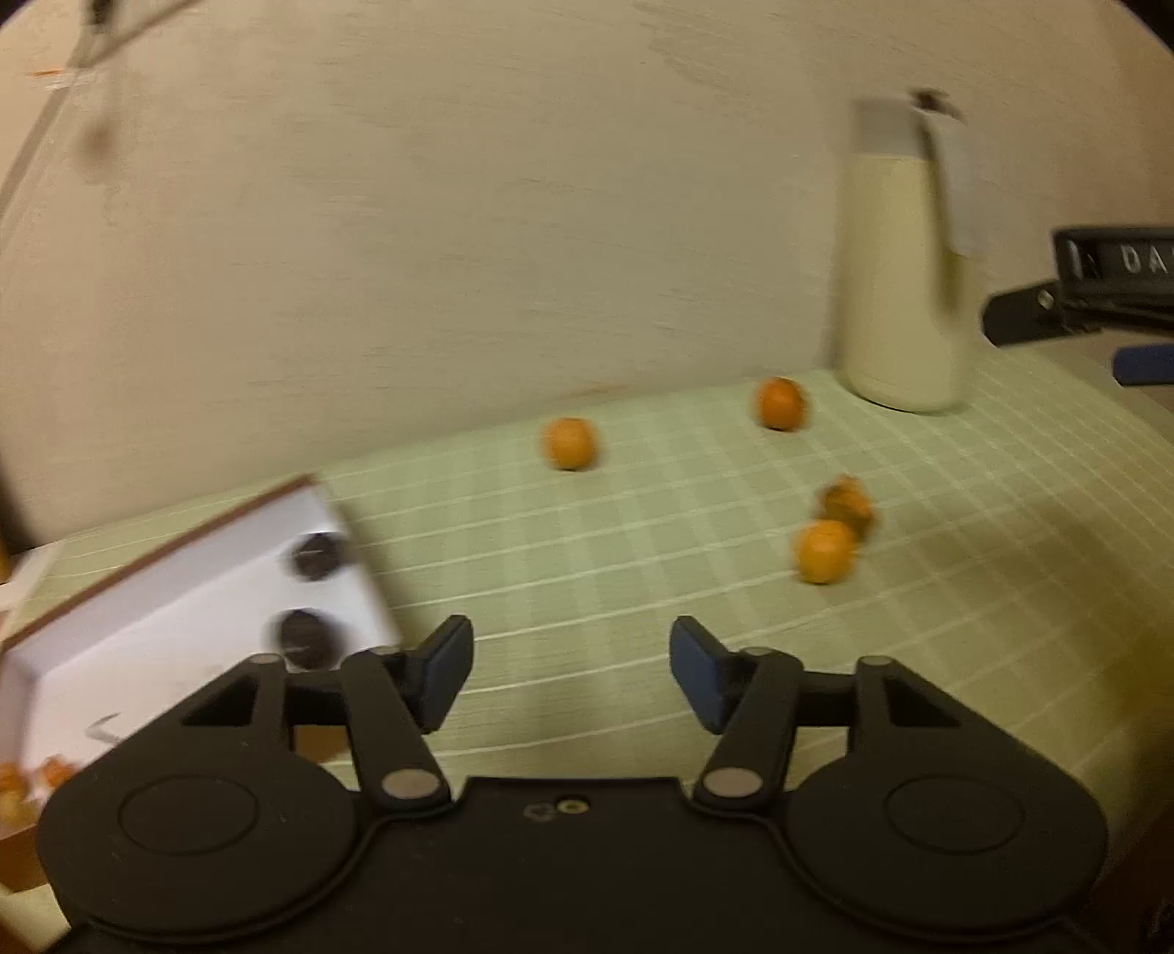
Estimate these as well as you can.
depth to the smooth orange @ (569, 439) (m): 0.384
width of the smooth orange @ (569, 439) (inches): 1.5
